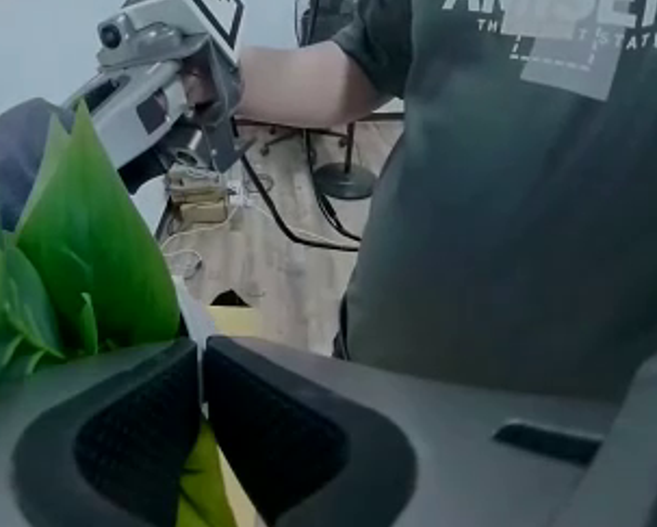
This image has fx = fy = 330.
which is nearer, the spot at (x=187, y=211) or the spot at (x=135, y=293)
The spot at (x=135, y=293).
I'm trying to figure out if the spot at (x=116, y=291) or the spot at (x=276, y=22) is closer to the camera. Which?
The spot at (x=116, y=291).
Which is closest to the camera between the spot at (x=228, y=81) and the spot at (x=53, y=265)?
The spot at (x=53, y=265).
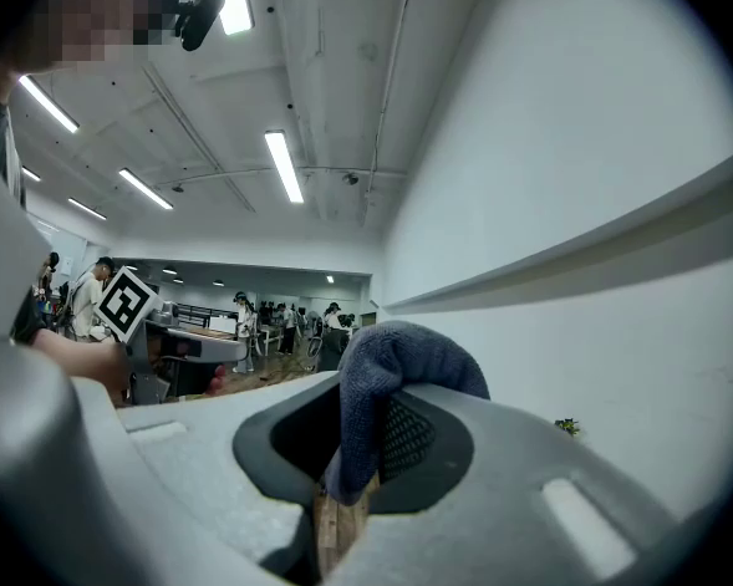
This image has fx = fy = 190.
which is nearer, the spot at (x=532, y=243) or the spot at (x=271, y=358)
The spot at (x=532, y=243).
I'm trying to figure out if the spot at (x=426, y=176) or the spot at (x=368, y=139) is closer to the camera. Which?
The spot at (x=426, y=176).
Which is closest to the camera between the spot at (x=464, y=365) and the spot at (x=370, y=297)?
The spot at (x=464, y=365).
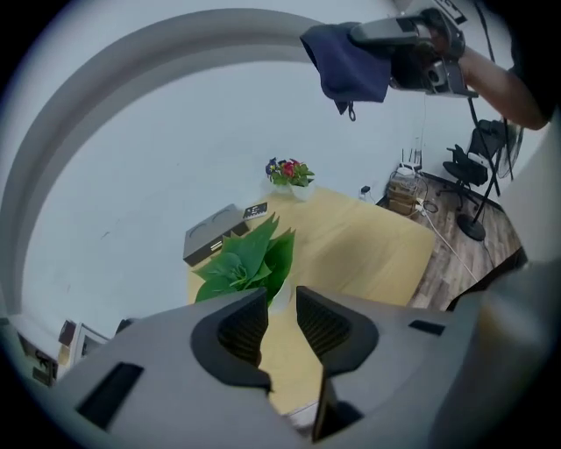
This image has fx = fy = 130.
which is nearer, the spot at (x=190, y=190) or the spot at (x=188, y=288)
The spot at (x=188, y=288).
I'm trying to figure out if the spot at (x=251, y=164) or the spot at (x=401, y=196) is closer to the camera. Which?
The spot at (x=251, y=164).
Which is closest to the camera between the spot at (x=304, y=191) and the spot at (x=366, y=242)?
The spot at (x=366, y=242).
